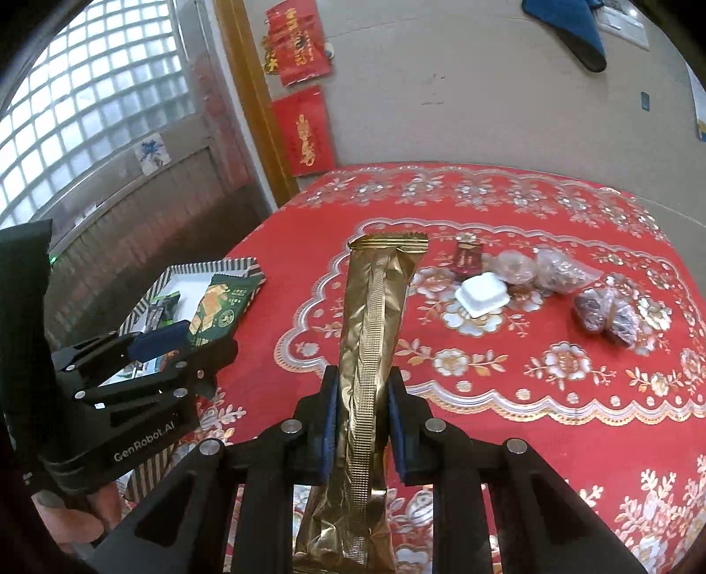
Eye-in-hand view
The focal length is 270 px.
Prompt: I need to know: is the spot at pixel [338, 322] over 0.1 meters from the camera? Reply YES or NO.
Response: YES.

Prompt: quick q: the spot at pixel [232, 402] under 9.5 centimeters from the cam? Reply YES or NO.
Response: NO.

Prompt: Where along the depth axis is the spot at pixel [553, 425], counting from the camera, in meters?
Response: 0.156 meters.

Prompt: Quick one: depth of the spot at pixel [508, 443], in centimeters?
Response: 6.4 centimeters.

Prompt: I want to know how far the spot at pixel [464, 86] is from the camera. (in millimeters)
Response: 436 millimeters.

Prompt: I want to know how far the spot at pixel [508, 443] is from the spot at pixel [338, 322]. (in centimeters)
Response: 22.6 centimeters.

